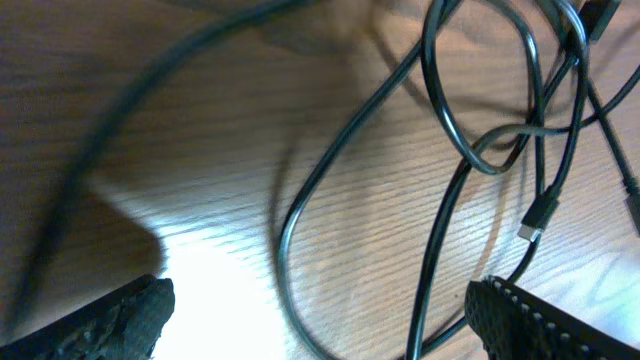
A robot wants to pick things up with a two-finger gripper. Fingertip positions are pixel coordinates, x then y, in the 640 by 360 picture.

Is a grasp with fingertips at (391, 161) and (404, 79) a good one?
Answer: No

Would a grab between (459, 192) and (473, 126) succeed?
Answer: Yes

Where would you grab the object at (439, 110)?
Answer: [[440, 180], [468, 126]]

